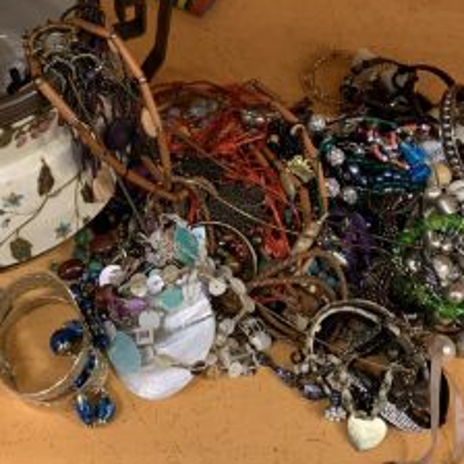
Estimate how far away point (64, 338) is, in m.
0.613
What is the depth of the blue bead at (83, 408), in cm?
60.0
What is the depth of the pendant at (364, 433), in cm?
58.3
